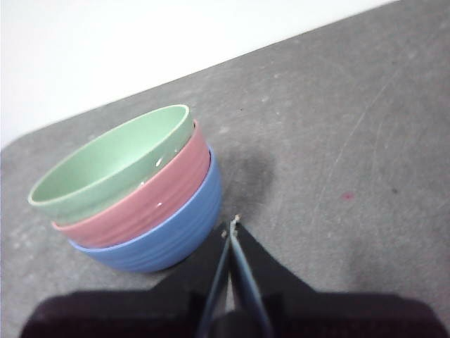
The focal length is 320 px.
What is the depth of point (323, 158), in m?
0.34
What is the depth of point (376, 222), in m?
0.25
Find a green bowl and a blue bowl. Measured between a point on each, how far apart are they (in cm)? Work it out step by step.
Green bowl: pixel (116, 162), depth ≈ 34.9 cm
Blue bowl: pixel (166, 244), depth ≈ 25.1 cm
Gap across the image ≈ 10.0 cm
Depth gap = 34.9 - 25.1 = 9.8 cm
Distance = √(gap across the image² + depth gap²) = √(10.0² + 9.8²) = 14.0 cm
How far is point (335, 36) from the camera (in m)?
0.60
